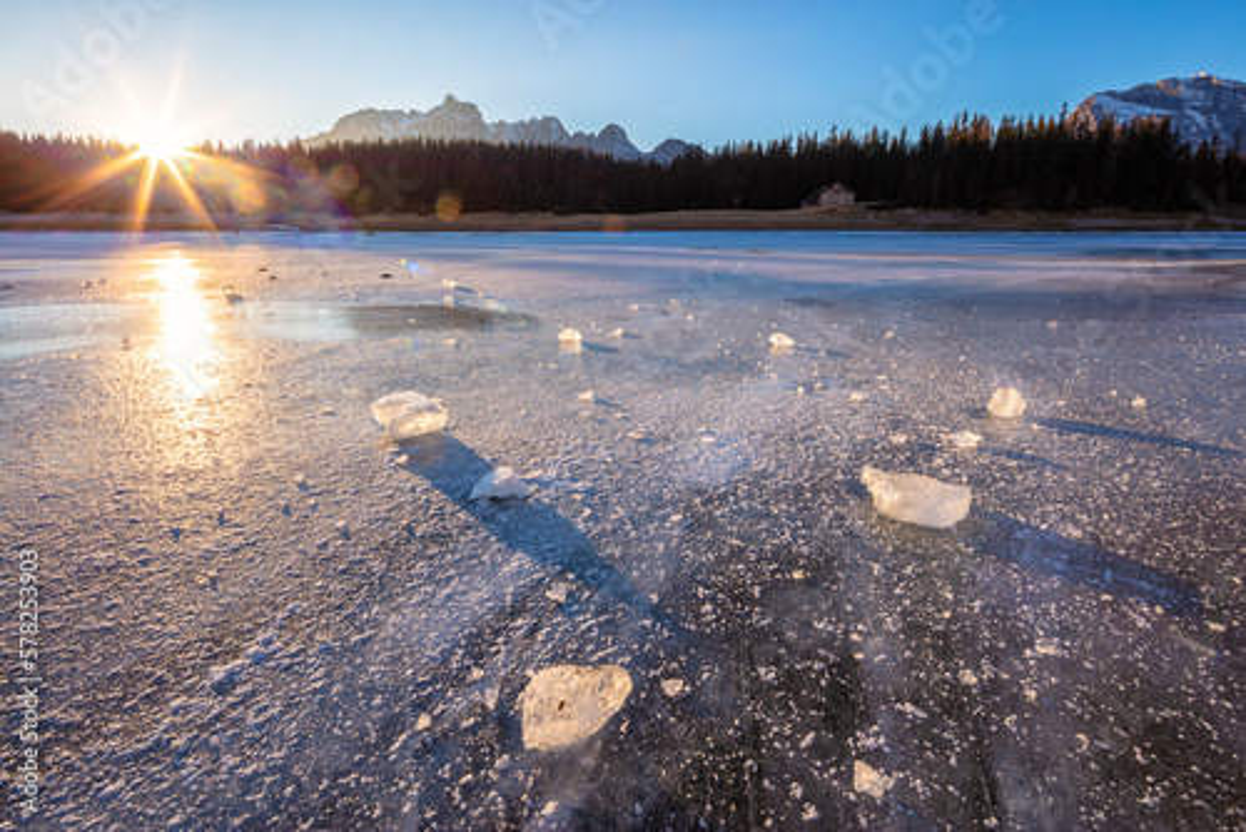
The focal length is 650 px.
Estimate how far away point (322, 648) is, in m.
0.659
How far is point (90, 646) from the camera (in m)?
0.657
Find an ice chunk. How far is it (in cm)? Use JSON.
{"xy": [918, 499], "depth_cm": 83.8}
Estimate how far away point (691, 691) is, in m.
0.623
